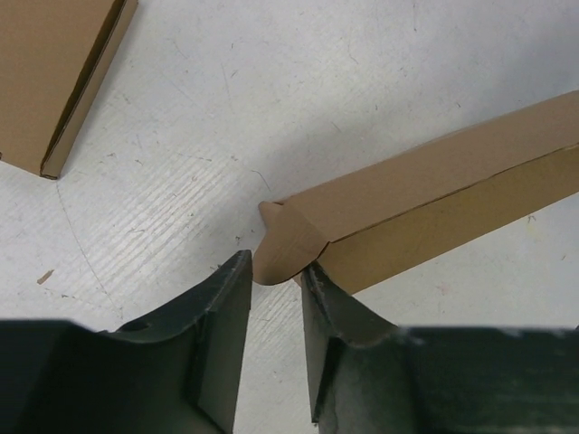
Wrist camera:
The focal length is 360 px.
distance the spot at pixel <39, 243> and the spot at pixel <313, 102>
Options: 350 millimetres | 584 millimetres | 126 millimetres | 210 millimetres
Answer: 210 millimetres
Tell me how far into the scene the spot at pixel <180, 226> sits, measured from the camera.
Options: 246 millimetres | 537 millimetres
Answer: 246 millimetres
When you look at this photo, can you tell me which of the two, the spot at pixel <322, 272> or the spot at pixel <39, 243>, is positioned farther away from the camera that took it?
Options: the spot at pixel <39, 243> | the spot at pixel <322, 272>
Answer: the spot at pixel <39, 243>
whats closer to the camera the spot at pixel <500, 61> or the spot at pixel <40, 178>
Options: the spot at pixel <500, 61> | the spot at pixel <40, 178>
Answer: the spot at pixel <40, 178>
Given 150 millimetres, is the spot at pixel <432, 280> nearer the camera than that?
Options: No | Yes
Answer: No
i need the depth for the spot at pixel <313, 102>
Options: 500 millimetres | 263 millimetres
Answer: 263 millimetres
